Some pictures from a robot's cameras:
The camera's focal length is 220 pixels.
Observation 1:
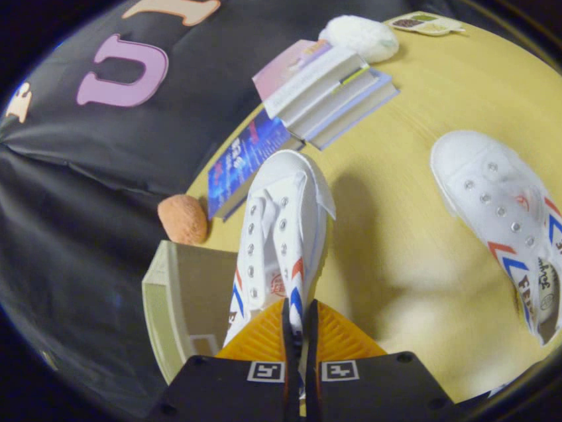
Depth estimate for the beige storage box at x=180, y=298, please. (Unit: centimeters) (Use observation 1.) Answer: 17.0
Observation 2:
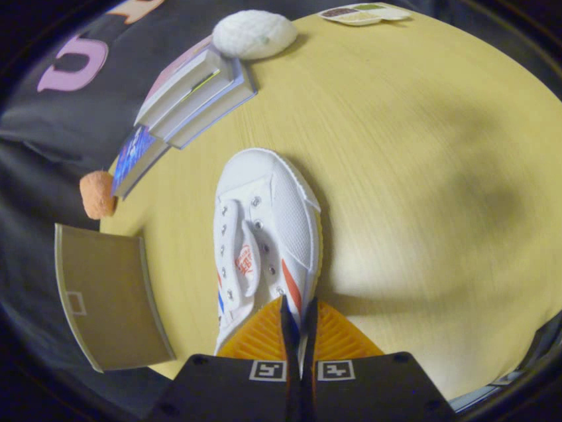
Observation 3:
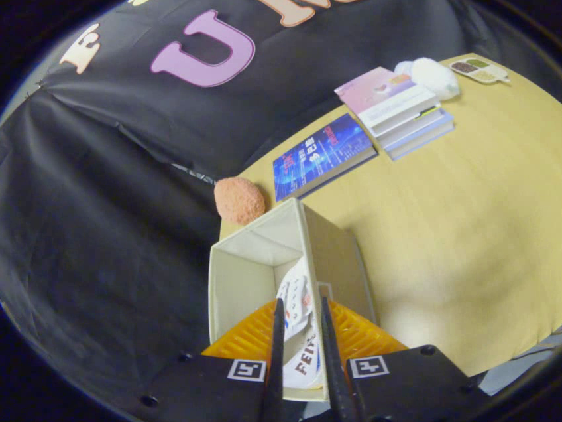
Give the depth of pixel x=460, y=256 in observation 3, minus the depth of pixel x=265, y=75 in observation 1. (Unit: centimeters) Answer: -12.8
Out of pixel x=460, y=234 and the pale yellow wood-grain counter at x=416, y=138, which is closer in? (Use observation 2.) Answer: pixel x=460, y=234
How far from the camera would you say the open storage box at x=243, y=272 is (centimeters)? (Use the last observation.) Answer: 38.8
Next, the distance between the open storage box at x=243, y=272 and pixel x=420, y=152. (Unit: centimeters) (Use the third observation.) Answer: 42.9
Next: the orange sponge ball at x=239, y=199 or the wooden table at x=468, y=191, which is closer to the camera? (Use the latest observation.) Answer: wooden table
